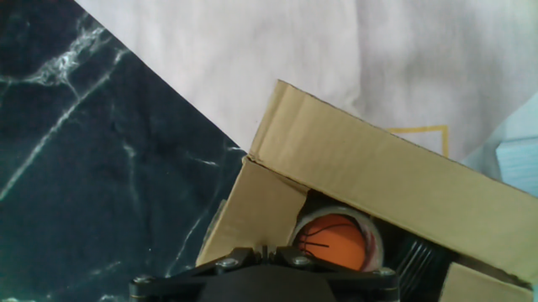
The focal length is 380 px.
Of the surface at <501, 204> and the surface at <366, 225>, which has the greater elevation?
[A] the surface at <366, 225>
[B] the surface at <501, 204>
[B]
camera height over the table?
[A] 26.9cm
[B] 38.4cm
[B]
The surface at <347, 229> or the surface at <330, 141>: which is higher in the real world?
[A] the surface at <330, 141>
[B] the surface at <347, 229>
[A]
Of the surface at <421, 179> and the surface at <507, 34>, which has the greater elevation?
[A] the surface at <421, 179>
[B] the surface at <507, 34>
[A]
